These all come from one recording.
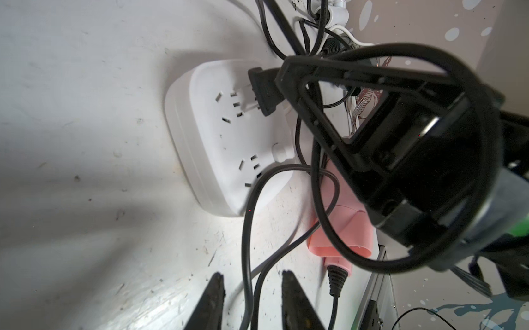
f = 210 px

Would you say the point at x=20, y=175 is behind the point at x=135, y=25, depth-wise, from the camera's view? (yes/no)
No.
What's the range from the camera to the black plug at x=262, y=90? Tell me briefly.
Estimated at 12.1 centimeters.
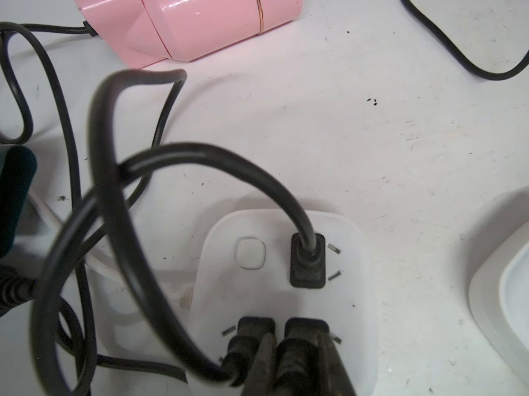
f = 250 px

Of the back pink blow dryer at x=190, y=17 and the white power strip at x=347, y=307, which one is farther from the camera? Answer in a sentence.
The farther one is the back pink blow dryer.
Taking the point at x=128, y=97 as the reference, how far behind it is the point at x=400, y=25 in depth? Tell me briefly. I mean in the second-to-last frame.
41.9 centimeters more distance.
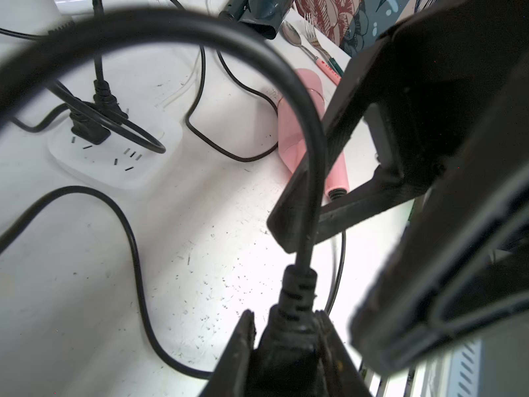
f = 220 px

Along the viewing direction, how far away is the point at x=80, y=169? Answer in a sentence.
It's 21.5 centimeters away.
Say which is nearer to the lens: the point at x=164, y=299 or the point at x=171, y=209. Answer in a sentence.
It looks like the point at x=164, y=299 is nearer.
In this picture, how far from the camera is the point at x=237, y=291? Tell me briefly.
Approximately 23.4 centimeters.
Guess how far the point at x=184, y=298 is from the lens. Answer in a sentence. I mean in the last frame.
I'd estimate 22.1 centimeters.
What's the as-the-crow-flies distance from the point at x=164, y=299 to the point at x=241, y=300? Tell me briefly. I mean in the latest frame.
Roughly 7.1 centimeters.
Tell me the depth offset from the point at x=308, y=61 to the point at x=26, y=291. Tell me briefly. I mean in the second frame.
Looks like -5.6 centimeters.
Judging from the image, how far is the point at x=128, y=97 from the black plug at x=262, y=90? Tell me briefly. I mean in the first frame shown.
Best guess: 7.2 centimeters.
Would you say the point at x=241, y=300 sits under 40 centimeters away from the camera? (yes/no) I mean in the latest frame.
Yes.
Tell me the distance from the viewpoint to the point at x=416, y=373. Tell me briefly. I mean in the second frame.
13.2 centimeters.
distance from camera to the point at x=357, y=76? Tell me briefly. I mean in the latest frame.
Looks like 8.2 centimeters.
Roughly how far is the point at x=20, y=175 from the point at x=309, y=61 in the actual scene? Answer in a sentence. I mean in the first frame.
The distance is about 13.0 centimeters.
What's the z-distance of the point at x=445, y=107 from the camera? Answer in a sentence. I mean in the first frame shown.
It's about 9.1 centimeters away.
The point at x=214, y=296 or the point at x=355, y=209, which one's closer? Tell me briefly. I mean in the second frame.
Looks like the point at x=214, y=296.
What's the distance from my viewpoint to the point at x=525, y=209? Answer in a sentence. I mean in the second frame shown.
The point at x=525, y=209 sits about 15.0 centimeters away.
